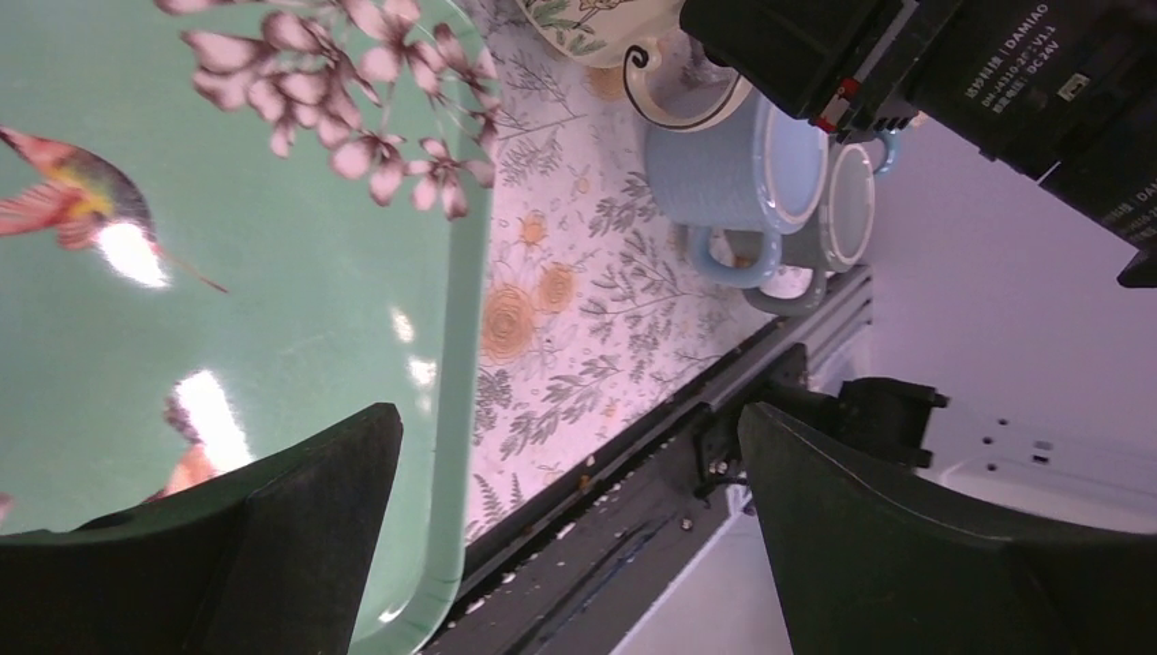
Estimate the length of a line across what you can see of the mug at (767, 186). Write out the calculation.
True size ≈ 10.9 cm
Endpoints: (671, 219), (827, 166)
Apparent size = √((827 - 671)² + (219 - 166)²) = 165 px
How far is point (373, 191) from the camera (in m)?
0.25
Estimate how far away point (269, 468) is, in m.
0.10
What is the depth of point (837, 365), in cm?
68.9
